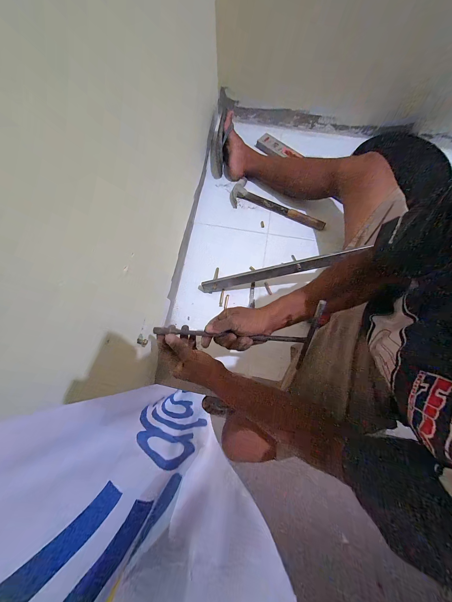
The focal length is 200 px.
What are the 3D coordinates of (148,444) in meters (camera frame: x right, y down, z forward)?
(-0.332, 0.612, 0.849)

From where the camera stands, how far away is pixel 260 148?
0.762 metres

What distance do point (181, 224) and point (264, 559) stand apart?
94.3cm

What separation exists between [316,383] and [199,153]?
0.754m

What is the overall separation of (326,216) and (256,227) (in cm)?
28.7

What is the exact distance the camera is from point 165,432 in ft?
3.322

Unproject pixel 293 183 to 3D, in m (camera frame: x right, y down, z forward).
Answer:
(0.243, -0.423, 0.718)

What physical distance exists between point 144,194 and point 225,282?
1.119ft

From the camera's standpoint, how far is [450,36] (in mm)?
456

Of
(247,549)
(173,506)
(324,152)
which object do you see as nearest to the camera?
(247,549)

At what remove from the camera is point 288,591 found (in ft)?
1.458

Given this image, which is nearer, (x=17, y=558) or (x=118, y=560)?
(x=17, y=558)

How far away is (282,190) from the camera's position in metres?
0.749

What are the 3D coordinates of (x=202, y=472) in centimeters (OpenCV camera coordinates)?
(-9.4, 68.5, 79.6)

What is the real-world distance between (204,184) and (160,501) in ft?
3.364

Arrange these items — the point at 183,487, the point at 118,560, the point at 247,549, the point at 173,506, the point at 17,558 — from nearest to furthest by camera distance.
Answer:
the point at 17,558 → the point at 118,560 → the point at 247,549 → the point at 173,506 → the point at 183,487

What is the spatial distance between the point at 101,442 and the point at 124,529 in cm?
26.5

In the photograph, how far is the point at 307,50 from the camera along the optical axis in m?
0.423

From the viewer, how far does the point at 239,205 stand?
70.5 centimetres

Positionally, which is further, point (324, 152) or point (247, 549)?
point (324, 152)

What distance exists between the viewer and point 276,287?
2.040ft

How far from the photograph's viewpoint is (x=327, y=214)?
74.5cm
